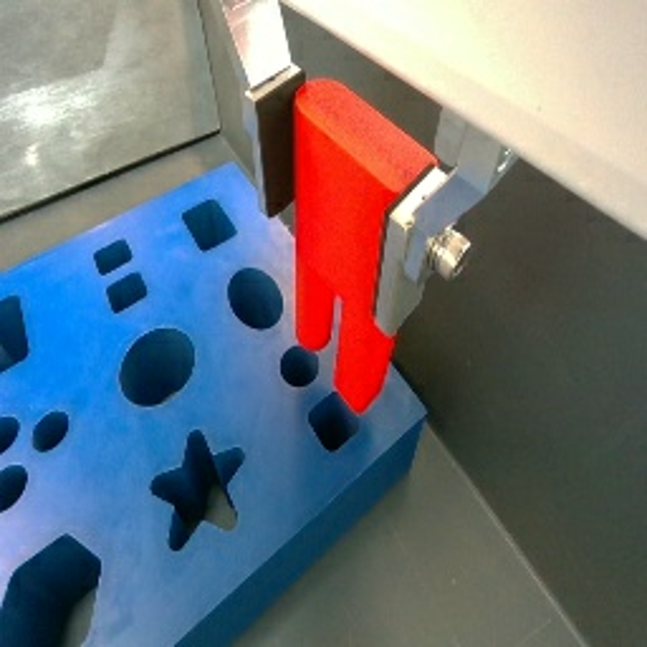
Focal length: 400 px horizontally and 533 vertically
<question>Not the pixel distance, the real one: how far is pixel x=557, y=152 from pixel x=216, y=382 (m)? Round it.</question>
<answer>0.19 m</answer>
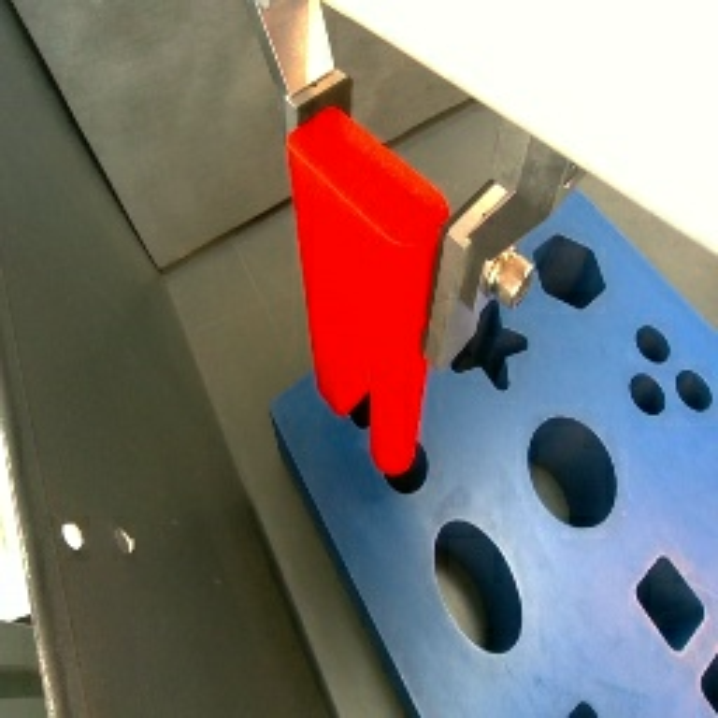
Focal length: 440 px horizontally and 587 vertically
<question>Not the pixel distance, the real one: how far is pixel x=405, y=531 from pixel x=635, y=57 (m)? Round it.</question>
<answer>0.17 m</answer>
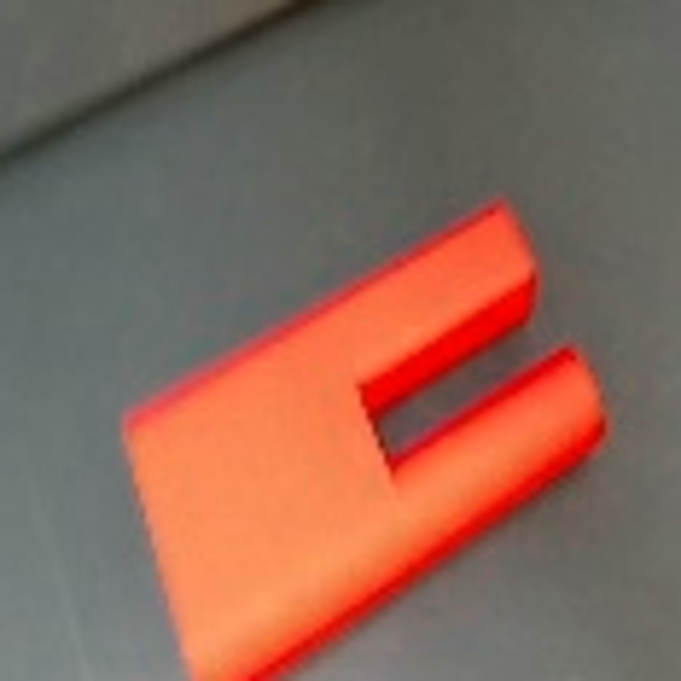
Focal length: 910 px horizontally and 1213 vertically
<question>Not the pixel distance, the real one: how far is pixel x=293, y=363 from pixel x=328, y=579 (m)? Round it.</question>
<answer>0.04 m</answer>
